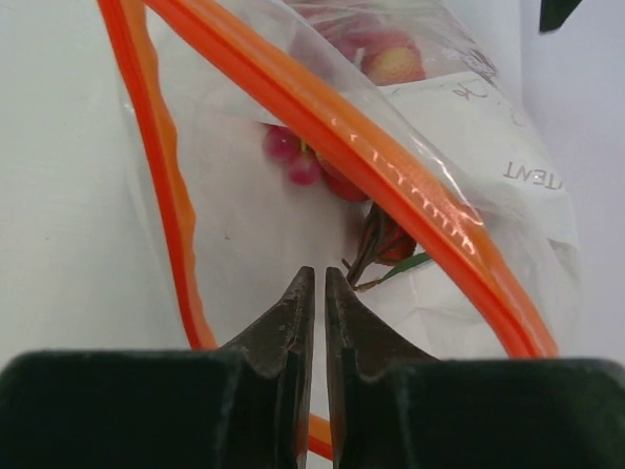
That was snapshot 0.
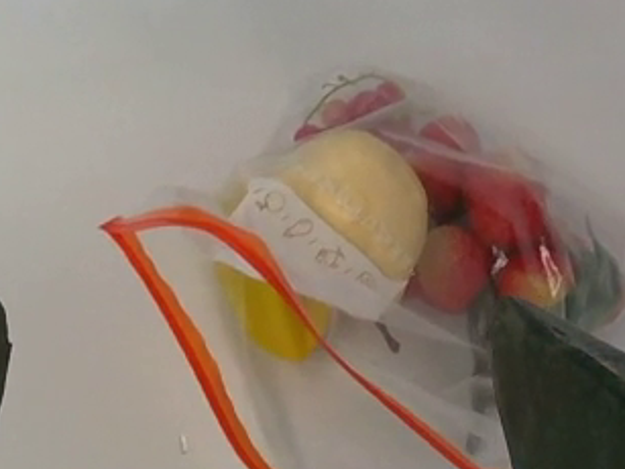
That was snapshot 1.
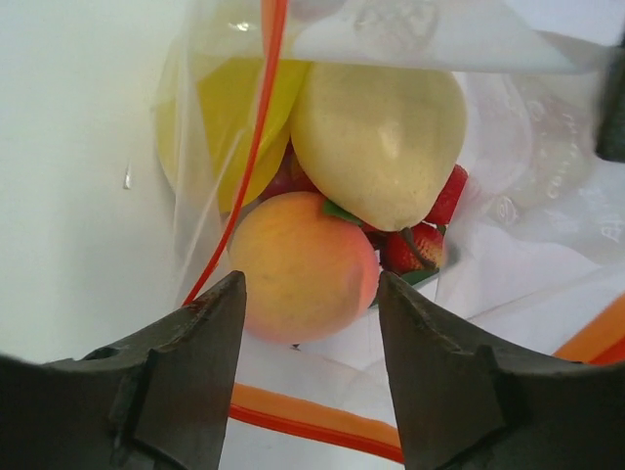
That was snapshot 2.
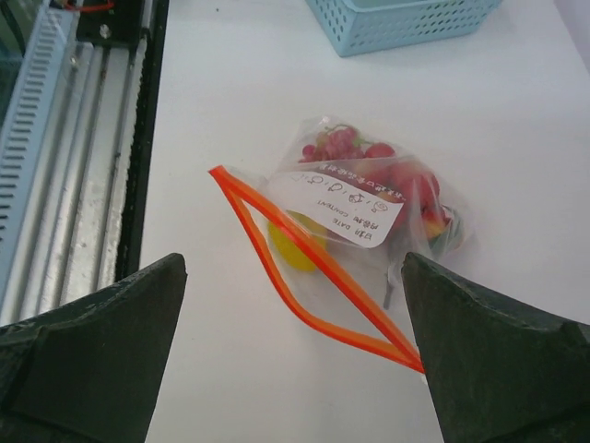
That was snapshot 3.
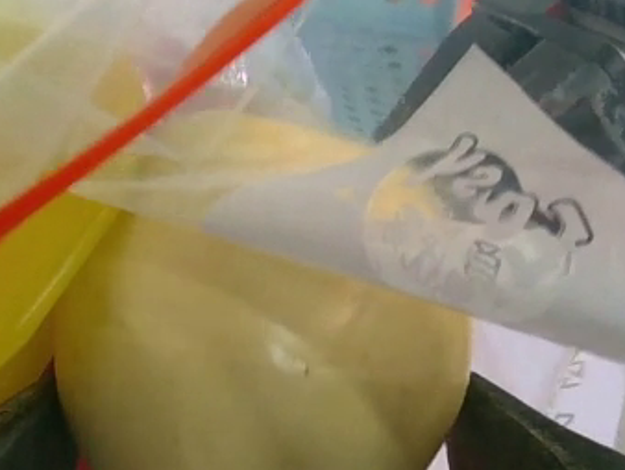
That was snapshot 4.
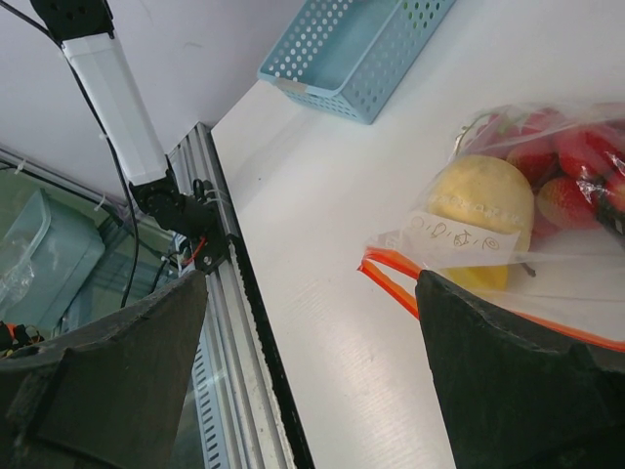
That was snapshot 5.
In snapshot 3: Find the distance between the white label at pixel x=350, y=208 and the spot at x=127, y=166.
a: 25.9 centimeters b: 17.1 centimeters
a
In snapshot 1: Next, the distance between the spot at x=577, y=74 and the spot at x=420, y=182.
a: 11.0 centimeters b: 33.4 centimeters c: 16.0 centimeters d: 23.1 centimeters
d
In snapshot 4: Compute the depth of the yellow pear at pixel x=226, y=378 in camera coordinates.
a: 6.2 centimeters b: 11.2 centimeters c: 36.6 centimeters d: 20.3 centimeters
b
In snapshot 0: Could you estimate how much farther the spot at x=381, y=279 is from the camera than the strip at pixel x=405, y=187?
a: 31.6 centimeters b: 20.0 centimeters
b
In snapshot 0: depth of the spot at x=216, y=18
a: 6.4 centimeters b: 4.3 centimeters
a
